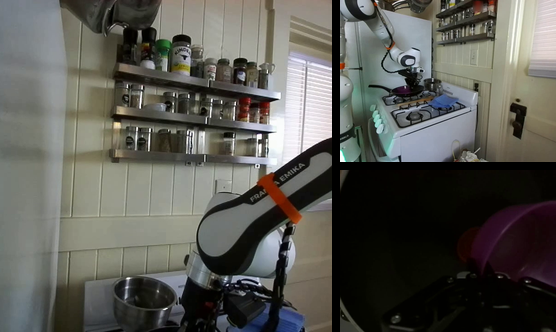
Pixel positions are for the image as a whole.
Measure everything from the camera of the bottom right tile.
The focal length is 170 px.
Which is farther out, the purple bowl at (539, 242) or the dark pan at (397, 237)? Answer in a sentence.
The more distant is the purple bowl.
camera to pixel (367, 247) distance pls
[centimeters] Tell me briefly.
Somewhere near 13.5 cm.
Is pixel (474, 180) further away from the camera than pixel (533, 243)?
No
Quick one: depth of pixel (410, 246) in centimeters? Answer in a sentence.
Pixel (410, 246) sits about 17.0 cm away.
